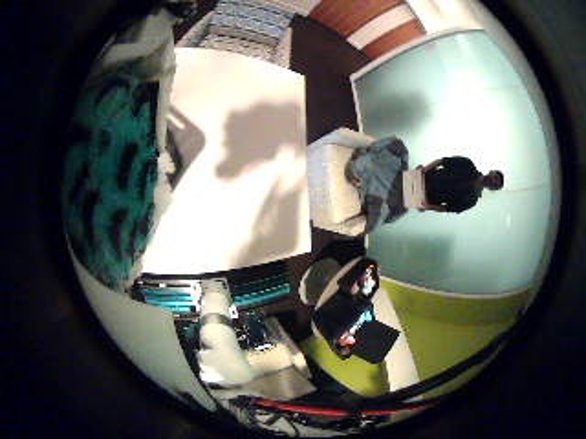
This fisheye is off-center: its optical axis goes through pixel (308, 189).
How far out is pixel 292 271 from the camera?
121.9 centimetres

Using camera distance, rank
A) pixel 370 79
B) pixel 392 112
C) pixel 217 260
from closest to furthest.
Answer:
pixel 217 260 < pixel 392 112 < pixel 370 79

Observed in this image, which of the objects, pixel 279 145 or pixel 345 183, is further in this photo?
pixel 345 183

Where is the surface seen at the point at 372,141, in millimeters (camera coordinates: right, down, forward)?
(593, -421, 1189)

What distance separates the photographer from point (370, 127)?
2040 mm

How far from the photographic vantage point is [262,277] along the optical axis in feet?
1.409

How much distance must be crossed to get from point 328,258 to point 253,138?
1.529m

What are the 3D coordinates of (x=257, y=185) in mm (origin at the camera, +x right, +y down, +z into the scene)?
(-167, -2, 417)

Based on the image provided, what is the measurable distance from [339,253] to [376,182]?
1012 millimetres

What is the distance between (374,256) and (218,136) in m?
2.496

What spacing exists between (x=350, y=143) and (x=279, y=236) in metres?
0.986

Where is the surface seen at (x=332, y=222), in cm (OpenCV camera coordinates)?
(17.8, 28.6, 105.8)

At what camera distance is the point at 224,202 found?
356 millimetres

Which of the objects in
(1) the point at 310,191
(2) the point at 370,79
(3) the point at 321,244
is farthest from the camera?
(2) the point at 370,79

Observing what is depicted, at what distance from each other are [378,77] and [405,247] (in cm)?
273.7

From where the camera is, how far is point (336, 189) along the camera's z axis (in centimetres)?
104.2

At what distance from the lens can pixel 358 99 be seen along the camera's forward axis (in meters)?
2.175

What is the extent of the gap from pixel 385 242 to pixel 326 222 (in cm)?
137.8

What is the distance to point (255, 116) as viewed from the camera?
425 millimetres

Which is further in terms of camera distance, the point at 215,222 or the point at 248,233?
the point at 248,233

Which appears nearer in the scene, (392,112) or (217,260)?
(217,260)

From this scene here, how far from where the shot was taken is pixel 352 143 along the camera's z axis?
1125 mm

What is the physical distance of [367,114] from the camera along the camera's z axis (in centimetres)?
206.0
